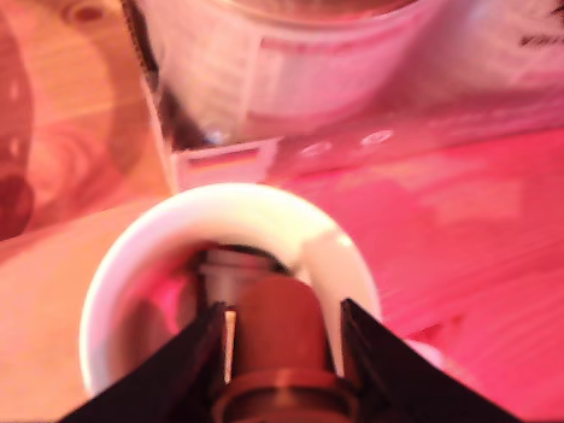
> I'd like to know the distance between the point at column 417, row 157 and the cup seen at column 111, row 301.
Best guess: 16 centimeters.
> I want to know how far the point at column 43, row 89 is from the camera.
About 24 centimeters.
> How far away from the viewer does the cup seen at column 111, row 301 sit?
It's roughly 15 centimeters from the lens.
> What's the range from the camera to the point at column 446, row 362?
About 24 centimeters.
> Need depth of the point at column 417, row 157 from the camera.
It's about 26 centimeters away.
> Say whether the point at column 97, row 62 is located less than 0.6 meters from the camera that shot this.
Yes
